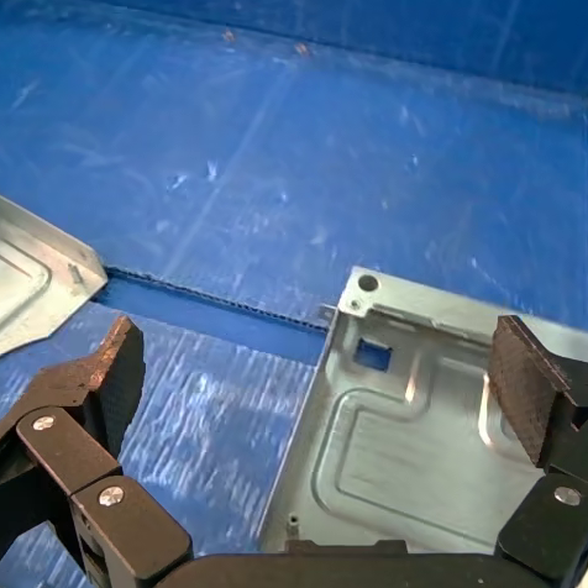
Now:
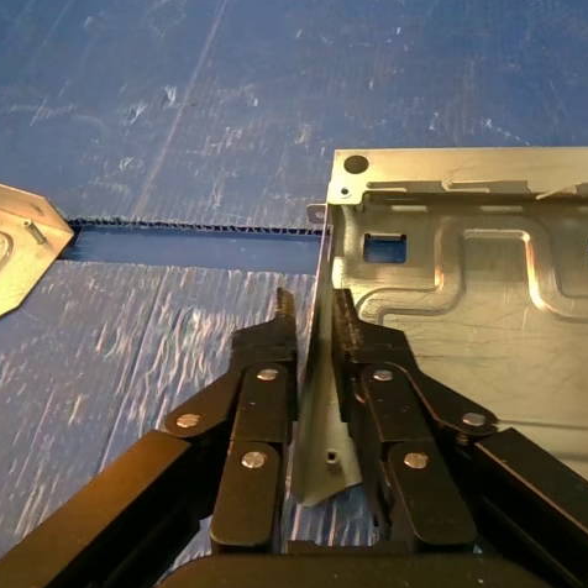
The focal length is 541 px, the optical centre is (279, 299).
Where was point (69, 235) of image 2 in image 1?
[103, 280]
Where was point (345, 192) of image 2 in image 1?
[354, 304]
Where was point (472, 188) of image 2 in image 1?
[455, 330]
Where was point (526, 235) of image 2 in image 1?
[487, 375]
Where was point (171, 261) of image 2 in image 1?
[188, 324]
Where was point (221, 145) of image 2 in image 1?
[249, 229]
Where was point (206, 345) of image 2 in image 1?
[208, 407]
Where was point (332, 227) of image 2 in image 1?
[335, 327]
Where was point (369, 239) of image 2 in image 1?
[362, 343]
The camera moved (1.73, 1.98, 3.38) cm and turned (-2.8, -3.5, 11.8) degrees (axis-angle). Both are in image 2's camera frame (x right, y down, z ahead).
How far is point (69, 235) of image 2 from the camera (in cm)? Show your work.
In image 1: (103, 280)
Lens distortion: small
Corrected for the turn = (103, 280) rotated by (2.8, 3.5, -11.8) degrees = (136, 287)
Parallax in x = 136 − 69 = 67 px
Pixels from centre = 136 − 279 = -143 px
Depth = (focal length × move right − pixels from centre × move ahead) ÷ parallax = (541 × 1.73 − (-143) × 3.38) ÷ 67 = (935.93 − (-483.34)) ÷ 67 = 1419.27 ÷ 67 = 21.2 cm
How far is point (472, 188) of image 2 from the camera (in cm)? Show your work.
In image 1: (455, 330)
Lens distortion: small
Corrected for the turn = (455, 330) rotated by (2.8, 3.5, -11.8) degrees = (492, 263)
Parallax in y = 263 − 188 = 75 px
Pixels from centre = 263 − 299 = -36 px
Depth = (focal length × move down − pixels from centre × move ahead) ÷ parallax = (541 × 1.98 − (-36) × 3.38) ÷ 75 = (1071.18 − (-121.68)) ÷ 75 = 1192.86 ÷ 75 = 15.9 cm
